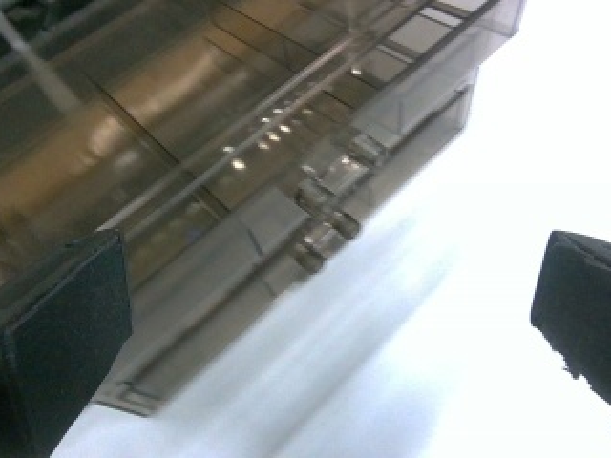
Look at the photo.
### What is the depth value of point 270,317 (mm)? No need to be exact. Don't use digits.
Two hundred nine millimetres

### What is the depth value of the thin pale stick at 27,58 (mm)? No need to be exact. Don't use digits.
One hundred eighty-six millimetres

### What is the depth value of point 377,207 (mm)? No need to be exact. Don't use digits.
Two hundred twenty-nine millimetres

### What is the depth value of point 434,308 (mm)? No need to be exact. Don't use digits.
Two hundred millimetres

